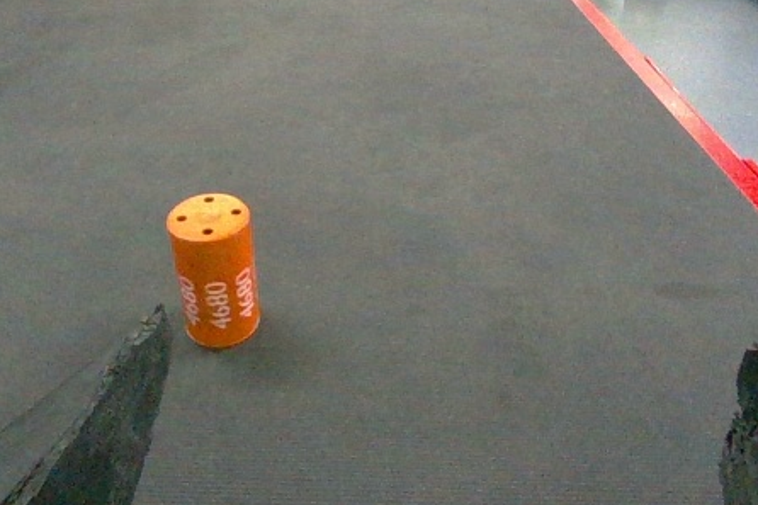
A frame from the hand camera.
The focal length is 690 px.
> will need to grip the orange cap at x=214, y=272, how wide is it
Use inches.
~1.7 in
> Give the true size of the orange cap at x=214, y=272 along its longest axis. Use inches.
~3.6 in
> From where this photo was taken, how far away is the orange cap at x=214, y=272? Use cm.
~36.9 cm
